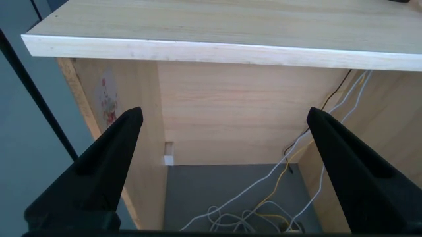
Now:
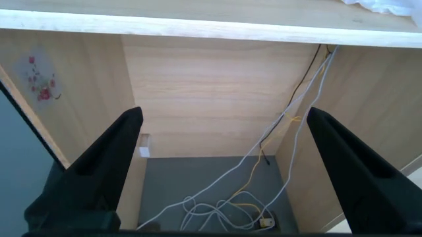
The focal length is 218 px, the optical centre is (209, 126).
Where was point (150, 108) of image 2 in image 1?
[176, 116]
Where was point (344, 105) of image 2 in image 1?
[387, 117]
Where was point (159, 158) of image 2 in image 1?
[181, 166]
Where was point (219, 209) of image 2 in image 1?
[245, 220]
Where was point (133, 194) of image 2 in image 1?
[160, 206]
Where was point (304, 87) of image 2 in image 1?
[337, 96]
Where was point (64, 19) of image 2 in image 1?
[179, 47]
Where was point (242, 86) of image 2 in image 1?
[273, 95]
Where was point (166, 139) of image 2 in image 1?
[190, 148]
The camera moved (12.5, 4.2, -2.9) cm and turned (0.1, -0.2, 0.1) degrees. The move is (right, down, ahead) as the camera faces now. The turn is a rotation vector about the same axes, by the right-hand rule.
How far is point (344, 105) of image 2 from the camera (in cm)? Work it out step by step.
Match in image 1: (387, 117)
Lens distortion: small
Without the rotation = (387, 117) rotated by (-0.1, 0.2, -0.1) degrees = (388, 117)
Disparity in x = 388 - 344 = 44 px
Pixels from centre = 388 - 209 = 179 px
Depth = (focal length * move right - pixels from centre * move ahead) / disparity = (218 * 12.5 - 179 * (-2.9)) / 44 = (2725 - (-519.1)) / 44 = 3244.1 / 44 = 73.7 cm
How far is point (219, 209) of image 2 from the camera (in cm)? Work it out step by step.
Match in image 1: (245, 220)
Lens distortion: small
Without the rotation = (245, 220) rotated by (-0.1, 0.2, -0.1) degrees = (246, 220)
Disparity in x = 246 - 219 = 27 px
Pixels from centre = 246 - 209 = 37 px
Depth = (focal length * move right - pixels from centre * move ahead) / disparity = (218 * 12.5 - 37 * (-2.9)) / 27 = (2725 - (-107.3)) / 27 = 2832.3 / 27 = 104.9 cm
